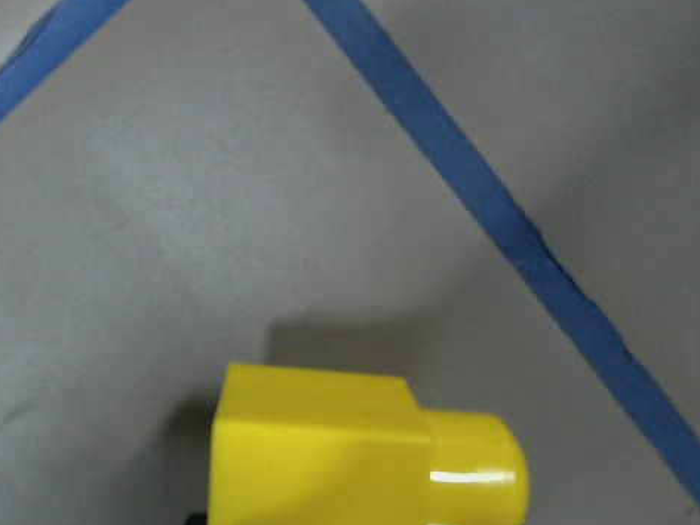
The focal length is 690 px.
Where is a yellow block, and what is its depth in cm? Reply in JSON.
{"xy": [347, 490], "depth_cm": 11.4}
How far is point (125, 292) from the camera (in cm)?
16.8
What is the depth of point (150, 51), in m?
0.155
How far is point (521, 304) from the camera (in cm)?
16.6
